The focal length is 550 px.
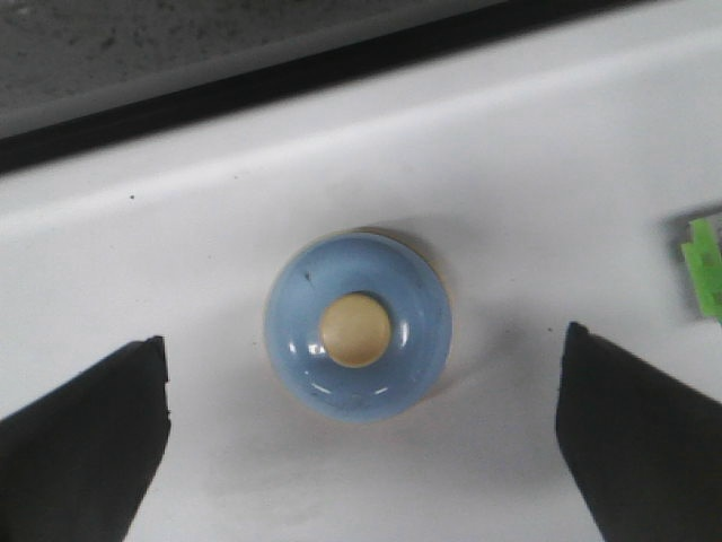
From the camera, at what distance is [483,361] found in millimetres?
192

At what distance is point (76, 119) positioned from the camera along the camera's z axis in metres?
0.201

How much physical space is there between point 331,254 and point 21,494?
0.108 m

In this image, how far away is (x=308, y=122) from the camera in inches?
7.99

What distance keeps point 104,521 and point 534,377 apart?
0.482 feet

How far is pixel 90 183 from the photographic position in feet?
0.663

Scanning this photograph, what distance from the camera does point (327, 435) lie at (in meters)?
0.191

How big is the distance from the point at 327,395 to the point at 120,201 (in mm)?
106

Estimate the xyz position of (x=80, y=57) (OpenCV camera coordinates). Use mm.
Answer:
(-65, -44, 130)

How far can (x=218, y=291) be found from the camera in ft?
0.647

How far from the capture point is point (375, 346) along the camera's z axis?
0.151 m

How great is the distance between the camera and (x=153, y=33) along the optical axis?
0.128 metres

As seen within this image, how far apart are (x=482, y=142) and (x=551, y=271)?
0.170 ft

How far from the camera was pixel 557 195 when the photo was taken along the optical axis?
19.7 centimetres

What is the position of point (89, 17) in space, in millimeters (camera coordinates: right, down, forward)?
(-57, -48, 117)

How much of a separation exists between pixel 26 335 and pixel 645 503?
0.651ft

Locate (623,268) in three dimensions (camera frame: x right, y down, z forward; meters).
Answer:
(0.091, 0.008, 0.193)

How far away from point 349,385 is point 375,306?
0.081 feet
